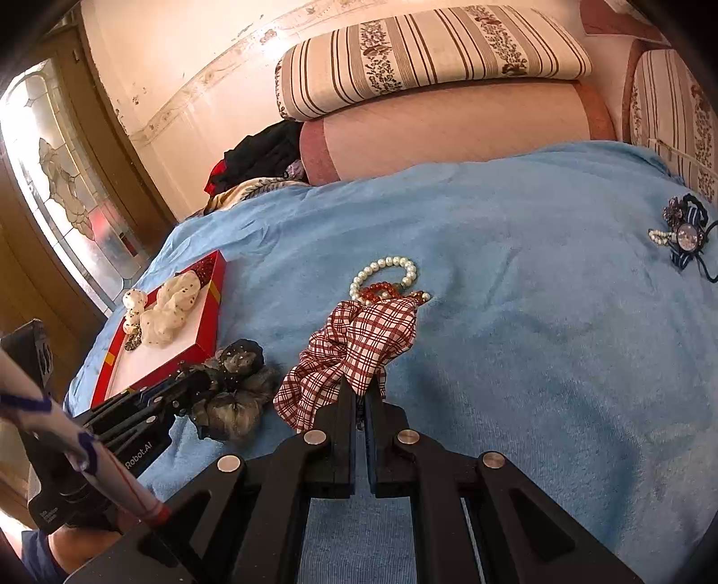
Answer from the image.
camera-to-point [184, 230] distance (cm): 70.5
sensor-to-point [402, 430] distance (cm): 8.0
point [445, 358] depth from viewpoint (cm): 19.3
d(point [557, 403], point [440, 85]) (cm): 60.8
